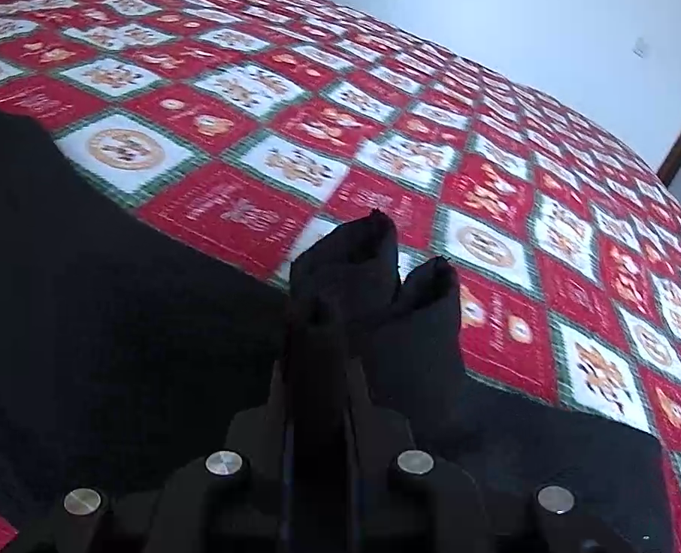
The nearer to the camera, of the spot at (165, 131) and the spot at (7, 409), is the spot at (7, 409).
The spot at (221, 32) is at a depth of 57 centimetres.
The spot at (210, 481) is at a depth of 7 centimetres.
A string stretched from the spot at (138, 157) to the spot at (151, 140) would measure 3 centimetres.
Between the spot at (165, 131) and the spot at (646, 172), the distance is 115 centimetres.
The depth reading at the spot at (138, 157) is 28 centimetres.
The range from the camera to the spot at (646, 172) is 98 centimetres.
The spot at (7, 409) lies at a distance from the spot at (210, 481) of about 12 centimetres.
